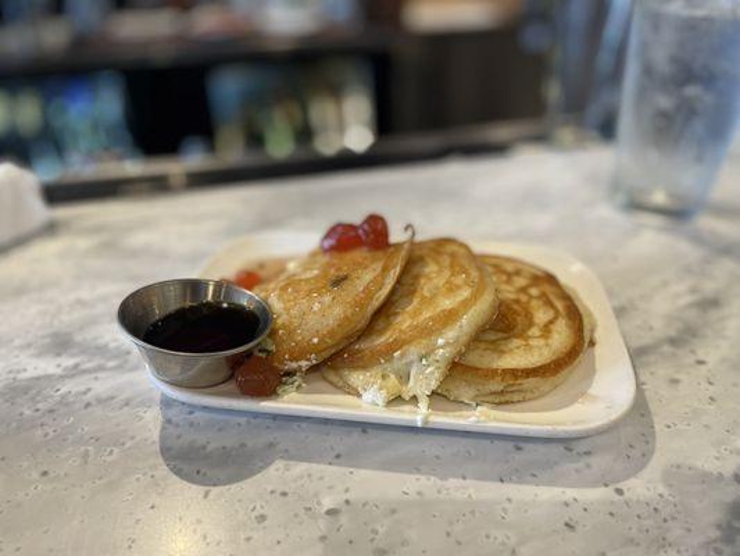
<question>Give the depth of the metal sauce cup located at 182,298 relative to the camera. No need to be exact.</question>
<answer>~44 cm</answer>
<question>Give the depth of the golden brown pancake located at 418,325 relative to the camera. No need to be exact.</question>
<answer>~41 cm</answer>
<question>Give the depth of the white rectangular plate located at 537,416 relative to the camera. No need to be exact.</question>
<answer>~40 cm</answer>
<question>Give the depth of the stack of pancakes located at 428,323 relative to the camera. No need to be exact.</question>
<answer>~41 cm</answer>
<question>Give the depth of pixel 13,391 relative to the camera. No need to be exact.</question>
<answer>~44 cm</answer>
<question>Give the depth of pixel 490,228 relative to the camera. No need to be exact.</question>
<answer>~61 cm</answer>
